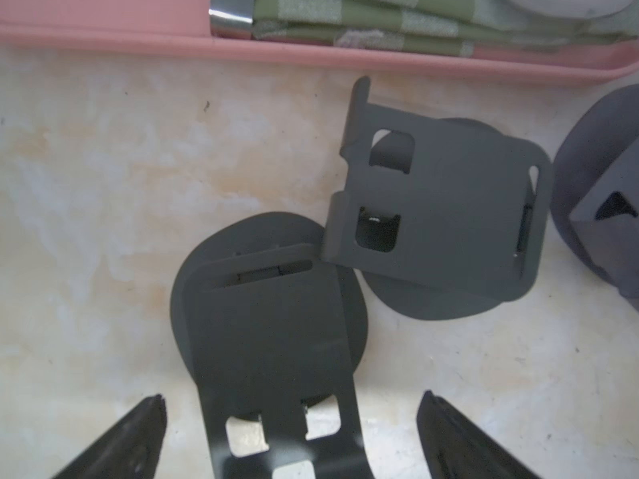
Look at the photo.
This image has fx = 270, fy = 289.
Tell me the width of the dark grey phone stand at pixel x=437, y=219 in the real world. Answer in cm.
7.7 centimetres
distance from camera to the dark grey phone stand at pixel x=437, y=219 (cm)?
10.1 centimetres
